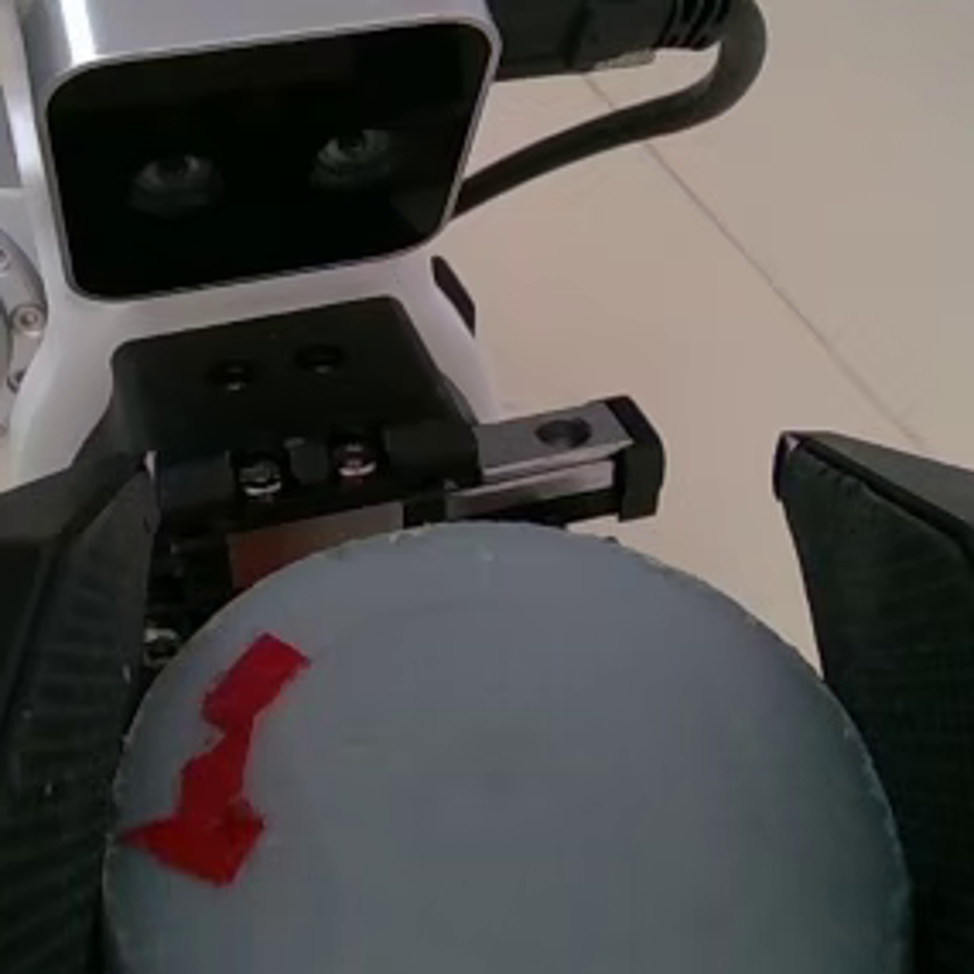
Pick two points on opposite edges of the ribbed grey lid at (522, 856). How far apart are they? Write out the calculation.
Real size ≈ 4.5 cm
Edge pixels: (111, 856), (900, 856)
Size in pixels = 900 − 111 = 789 px
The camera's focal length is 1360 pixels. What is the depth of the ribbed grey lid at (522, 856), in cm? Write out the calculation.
Depth = focal length × real size / size in pixels = 1360 × 4.5 / 789 = 7.8 cm
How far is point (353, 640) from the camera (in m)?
0.087
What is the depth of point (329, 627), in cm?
8.8
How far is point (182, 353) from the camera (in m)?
0.153
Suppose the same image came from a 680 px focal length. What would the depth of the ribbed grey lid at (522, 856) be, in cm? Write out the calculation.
Depth = focal length × real size / size in pixels = 680 × 4.5 / 789 = 3.9 cm
